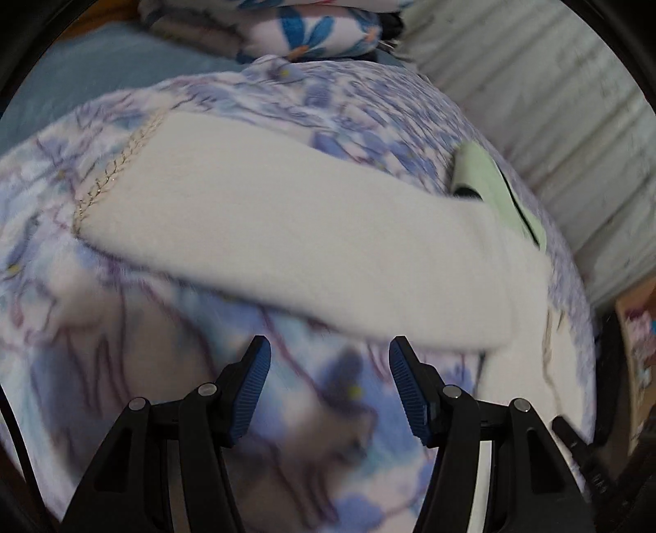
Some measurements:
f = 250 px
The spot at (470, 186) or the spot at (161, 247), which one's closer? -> spot at (161, 247)
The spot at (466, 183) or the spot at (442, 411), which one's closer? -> spot at (442, 411)
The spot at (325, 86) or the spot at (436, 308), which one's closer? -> spot at (436, 308)
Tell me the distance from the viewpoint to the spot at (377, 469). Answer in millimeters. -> 106
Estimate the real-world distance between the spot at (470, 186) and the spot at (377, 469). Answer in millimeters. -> 357
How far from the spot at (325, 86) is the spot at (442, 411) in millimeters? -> 422
